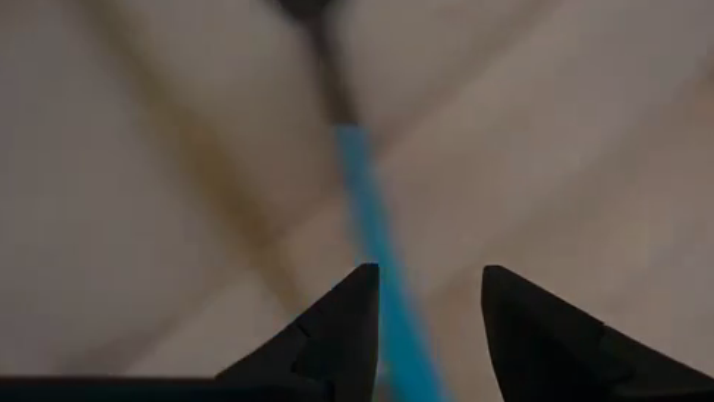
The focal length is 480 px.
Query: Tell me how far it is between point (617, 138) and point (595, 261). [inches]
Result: ~1.7 in.
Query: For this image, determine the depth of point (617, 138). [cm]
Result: ~15.2 cm.
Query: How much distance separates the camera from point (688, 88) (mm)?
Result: ~151 mm.
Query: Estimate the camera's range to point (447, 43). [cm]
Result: ~13.9 cm.
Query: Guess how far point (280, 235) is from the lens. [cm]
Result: ~14.6 cm.
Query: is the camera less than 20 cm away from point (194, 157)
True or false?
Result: True.
